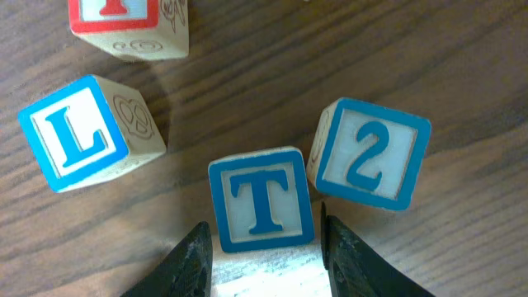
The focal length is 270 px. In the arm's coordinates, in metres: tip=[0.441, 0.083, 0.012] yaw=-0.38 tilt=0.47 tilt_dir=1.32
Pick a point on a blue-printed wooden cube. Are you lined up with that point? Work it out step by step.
Blue-printed wooden cube: pixel (259, 184)
Going straight down, the gripper lands at: (261, 246)
Gap right in the picture ≈ 0.001 m
Gap up in the picture ≈ 0.023 m
Picture right, in the arm's axes = (cos(yaw), sin(yaw)) = (cos(-0.38), sin(-0.38)) = (0.929, -0.371)
Picture up, in the arm's axes = (-sin(yaw), cos(yaw)) = (0.371, 0.929)
Move = gap right * picture right + gap up * picture up = 0.001 * (0.929, -0.371) + 0.023 * (0.371, 0.929) = (0.009, 0.021) m
New position = tip + move = (0.441, 0.083) + (0.009, 0.021) = (0.450, 0.104) m
Length of the move = sqrt(0.009^2 + 0.021^2) = 0.023 m
Lined up (within 0.02 m)? 0.023 >= 0.02, so no
